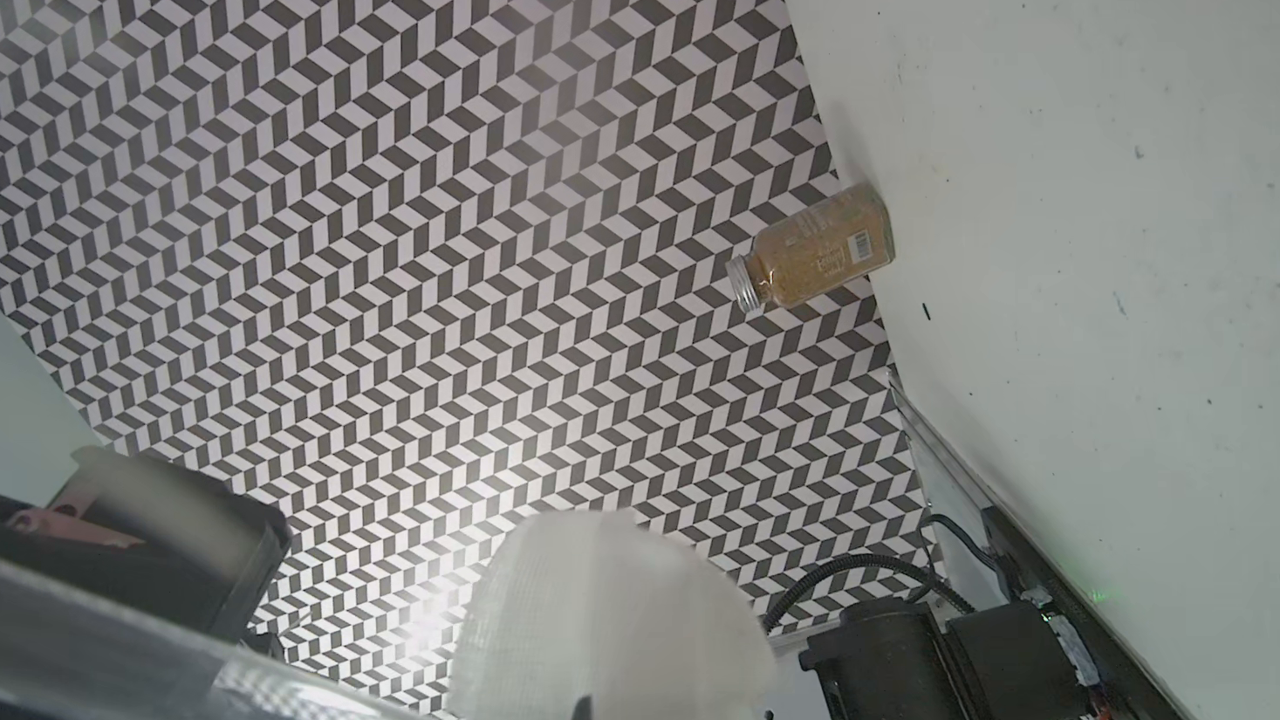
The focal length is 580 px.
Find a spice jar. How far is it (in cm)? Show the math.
Location: (817, 255)
Edge pixels: (792, 215), (828, 292)
Span in pixels = √((828 − 792)² + (292 − 215)²) = 85 px
Actual span ≈ 5.9 cm
Depth = focal length × actual span ÷ span in pixels = 580 × 5.9 ÷ 85 = 40.3 cm
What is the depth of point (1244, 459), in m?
0.167
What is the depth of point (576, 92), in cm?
55.2
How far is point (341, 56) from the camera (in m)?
0.562
